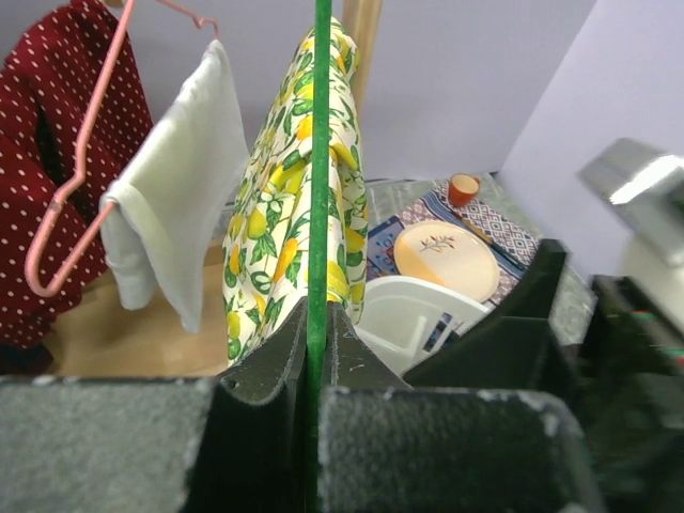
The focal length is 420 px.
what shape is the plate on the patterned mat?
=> round
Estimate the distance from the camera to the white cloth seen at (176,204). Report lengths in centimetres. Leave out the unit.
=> 41.2
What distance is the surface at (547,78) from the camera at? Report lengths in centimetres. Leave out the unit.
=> 86.1
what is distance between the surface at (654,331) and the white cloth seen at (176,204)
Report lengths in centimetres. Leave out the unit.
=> 38.9
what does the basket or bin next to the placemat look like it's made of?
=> it looks like it's made of plastic.
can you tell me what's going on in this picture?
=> a gripper is in front of some hanging fabrics, including a lemon print one, a white one and a dark red polka dot one, with a plate and a small orange-brown cup on a patterned mat behind.
